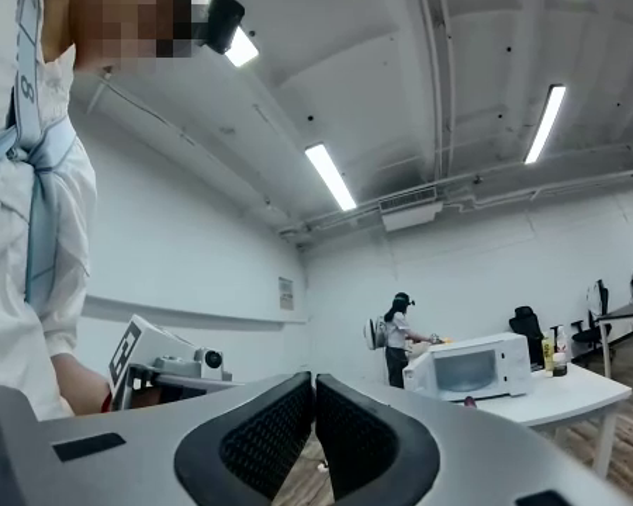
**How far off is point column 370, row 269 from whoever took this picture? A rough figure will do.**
3.7 metres

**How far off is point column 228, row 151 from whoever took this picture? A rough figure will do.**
2.3 metres

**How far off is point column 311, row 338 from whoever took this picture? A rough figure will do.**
3.7 metres

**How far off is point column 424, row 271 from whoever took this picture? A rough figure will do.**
3.3 metres

